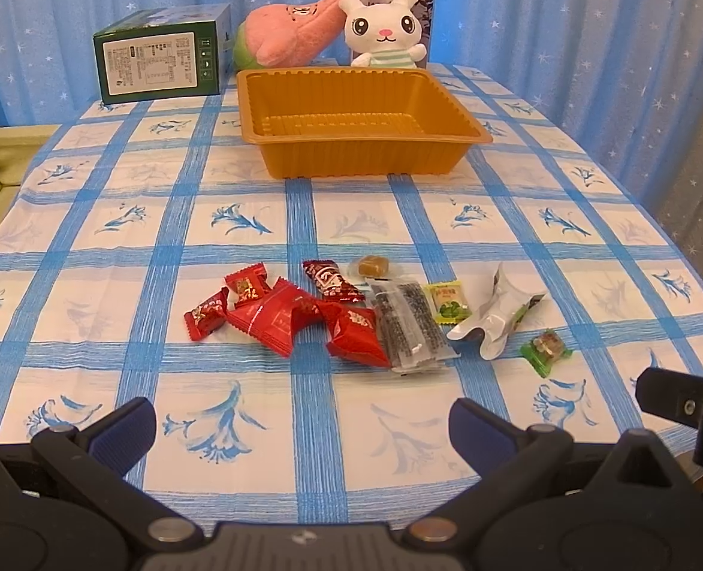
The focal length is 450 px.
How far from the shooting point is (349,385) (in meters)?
0.293

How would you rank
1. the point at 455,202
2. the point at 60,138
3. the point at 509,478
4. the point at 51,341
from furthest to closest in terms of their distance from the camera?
the point at 60,138 > the point at 455,202 > the point at 51,341 > the point at 509,478

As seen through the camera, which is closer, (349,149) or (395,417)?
(395,417)

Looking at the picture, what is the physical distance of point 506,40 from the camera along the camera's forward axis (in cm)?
85.9

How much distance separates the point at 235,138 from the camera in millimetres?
534

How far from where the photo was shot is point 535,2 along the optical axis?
0.769 m

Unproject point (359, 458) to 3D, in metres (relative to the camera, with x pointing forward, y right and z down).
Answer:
(0.254, 0.007, 0.103)

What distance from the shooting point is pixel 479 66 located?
3.008 feet

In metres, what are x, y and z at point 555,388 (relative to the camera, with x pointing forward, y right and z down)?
(0.303, 0.154, 0.075)

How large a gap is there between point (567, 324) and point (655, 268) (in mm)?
186

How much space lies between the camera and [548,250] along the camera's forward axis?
0.426 m

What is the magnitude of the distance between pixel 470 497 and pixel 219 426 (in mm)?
222

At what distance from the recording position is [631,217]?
1.641ft

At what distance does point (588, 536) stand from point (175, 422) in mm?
255

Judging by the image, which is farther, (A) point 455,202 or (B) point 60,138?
(B) point 60,138

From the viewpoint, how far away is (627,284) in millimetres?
401

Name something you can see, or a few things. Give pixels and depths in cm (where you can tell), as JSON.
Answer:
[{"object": "white bunny toy", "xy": [382, 32], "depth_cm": 60.8}, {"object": "pink plush", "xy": [294, 35], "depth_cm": 65.9}, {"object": "green box", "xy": [163, 57], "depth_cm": 58.8}, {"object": "orange tray", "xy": [358, 124]}]

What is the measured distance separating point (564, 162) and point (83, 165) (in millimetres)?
656
